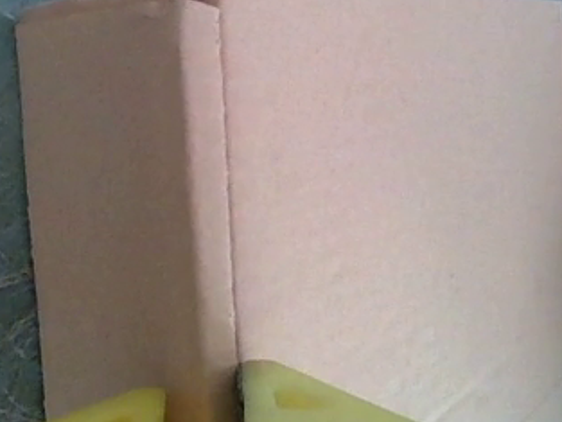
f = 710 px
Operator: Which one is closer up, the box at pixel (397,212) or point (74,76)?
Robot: Point (74,76) is in front.
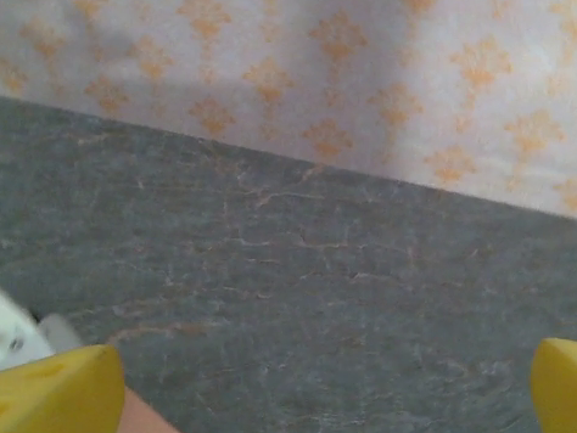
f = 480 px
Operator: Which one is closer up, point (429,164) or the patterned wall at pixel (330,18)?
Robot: The patterned wall at pixel (330,18) is in front.
